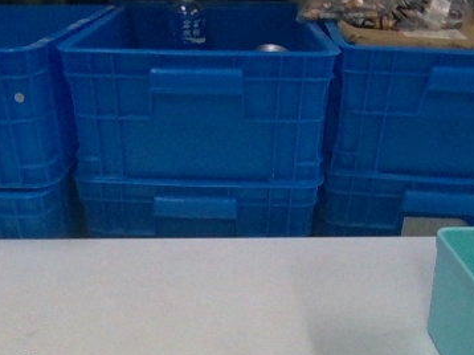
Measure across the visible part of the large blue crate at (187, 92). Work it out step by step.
Real size ≈ 28.4 cm
Edges: (73, 92), (326, 92)
Apparent size = 326 - 73 = 253 px
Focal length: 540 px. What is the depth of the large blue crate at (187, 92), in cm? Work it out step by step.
Distance = focal length · real size / apparent size = 540 · 28.4 / 253 = 60.6 cm
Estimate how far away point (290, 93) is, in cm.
59.7
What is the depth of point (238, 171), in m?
0.65
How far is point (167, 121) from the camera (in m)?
0.61
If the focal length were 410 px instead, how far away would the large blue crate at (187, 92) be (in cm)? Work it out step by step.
Distance = focal length · real size / apparent size = 410 · 28.4 / 253 = 46.0 cm
